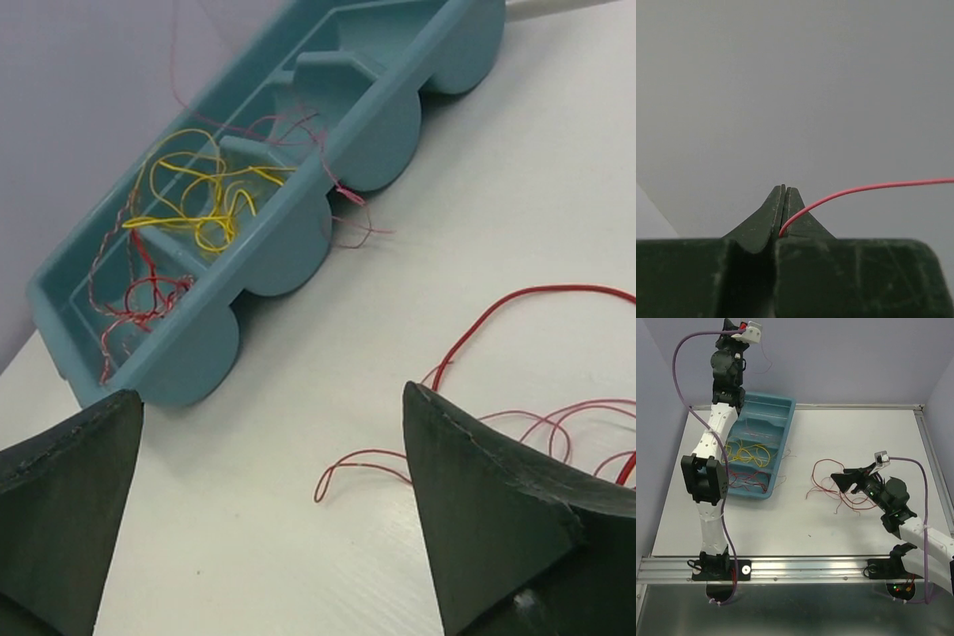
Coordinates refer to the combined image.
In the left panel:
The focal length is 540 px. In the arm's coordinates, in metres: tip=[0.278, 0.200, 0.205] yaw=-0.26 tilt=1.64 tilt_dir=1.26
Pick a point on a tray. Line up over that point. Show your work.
Tray: at (191, 366)
Spot straight below the gripper: (481, 592)
Gap right in the image ≈ -0.159 m
Gap up in the image ≈ 0.179 m
Image right, in the arm's axes = (cos(yaw), sin(yaw)) = (cos(-0.26), sin(-0.26)) = (0.966, -0.257)
Image up, in the arm's axes = (-sin(yaw), cos(yaw)) = (0.257, 0.966)
Move = gap right × image right + gap up × image up = -0.159 × (0.966, -0.257) + 0.179 × (0.257, 0.966) = (-0.108, 0.214) m
Goal = tip + move = (0.278, 0.200) + (-0.108, 0.214) = (0.170, 0.414) m
Distance to move = √((-0.108)² + 0.214²) = 0.240 m
Lined up to begin with (within 0.02 m)? 0.240 ≥ 0.02, so no
